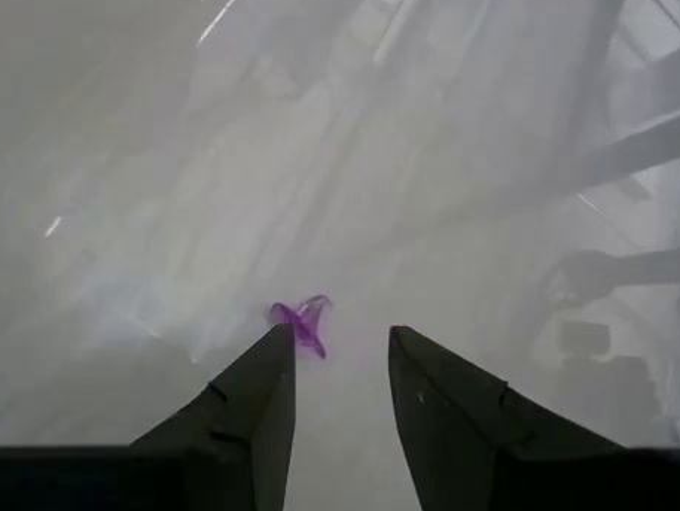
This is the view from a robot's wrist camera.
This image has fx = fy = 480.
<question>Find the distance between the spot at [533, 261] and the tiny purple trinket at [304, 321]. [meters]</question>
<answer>About 0.124 m</answer>
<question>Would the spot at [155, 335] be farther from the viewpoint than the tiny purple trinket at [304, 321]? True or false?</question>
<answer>False</answer>
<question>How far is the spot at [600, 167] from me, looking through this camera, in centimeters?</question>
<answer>About 27.6 cm</answer>
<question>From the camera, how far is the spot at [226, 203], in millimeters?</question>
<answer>About 158 mm</answer>
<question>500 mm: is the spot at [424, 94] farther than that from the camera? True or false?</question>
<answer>False</answer>
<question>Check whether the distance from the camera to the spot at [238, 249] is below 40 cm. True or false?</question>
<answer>True</answer>
